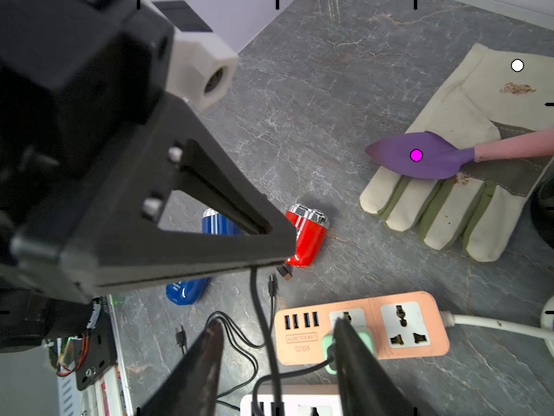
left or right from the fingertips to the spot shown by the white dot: Right.
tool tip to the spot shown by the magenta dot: 270 mm.
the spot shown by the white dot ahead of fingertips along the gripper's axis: 260 mm.
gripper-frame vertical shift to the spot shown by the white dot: Up 101 mm.
